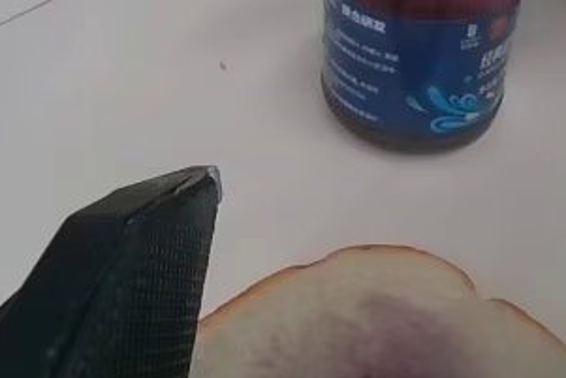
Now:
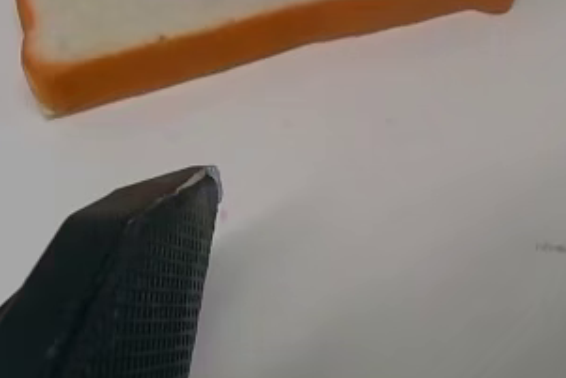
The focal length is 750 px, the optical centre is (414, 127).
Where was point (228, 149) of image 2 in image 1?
out of view
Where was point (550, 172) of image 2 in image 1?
out of view
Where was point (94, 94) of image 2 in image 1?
out of view
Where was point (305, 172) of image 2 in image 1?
out of view
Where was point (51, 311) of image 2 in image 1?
on the gripper
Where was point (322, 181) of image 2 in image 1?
out of view
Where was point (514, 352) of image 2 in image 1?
out of view
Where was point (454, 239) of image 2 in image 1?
out of view
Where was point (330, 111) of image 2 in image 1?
out of view
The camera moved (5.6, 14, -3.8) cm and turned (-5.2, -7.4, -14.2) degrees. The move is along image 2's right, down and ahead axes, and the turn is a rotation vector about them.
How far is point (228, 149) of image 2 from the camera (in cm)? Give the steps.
Match in image 1: out of view, so can't triangulate
Depth ≈ 14.5 cm
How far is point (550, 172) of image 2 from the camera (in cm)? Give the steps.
Match in image 1: out of view, so can't triangulate
Depth ≈ 15.2 cm
